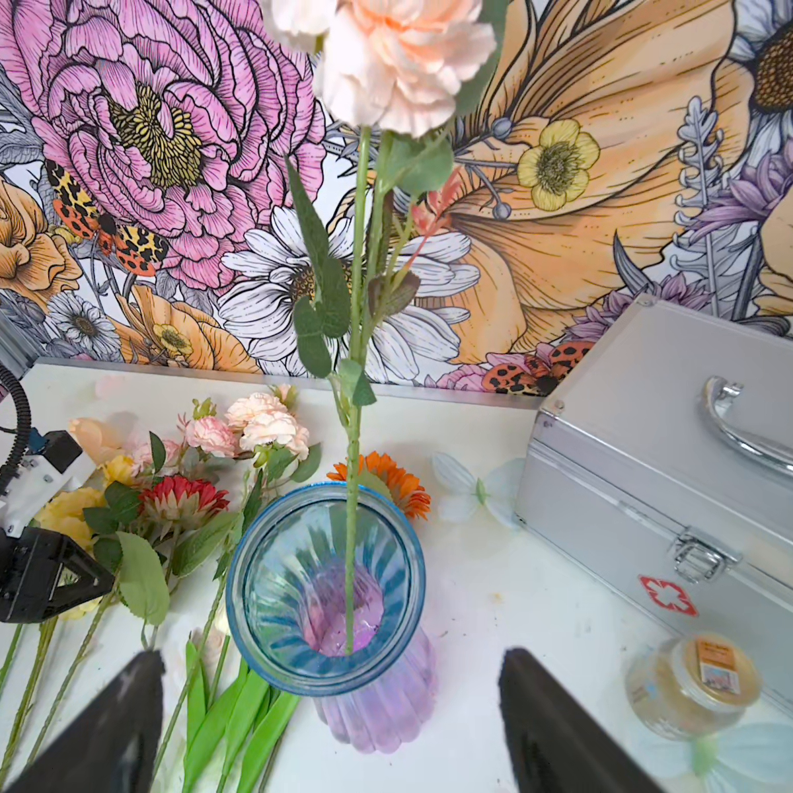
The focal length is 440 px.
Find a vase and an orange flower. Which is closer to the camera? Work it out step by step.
Vase: at (366, 714), depth ≈ 31.7 cm
Orange flower: at (410, 497), depth ≈ 43.1 cm
Depths: 31.7 < 43.1
Closer: vase
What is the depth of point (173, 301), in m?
0.608
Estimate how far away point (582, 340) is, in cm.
48.1
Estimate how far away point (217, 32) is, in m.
0.366
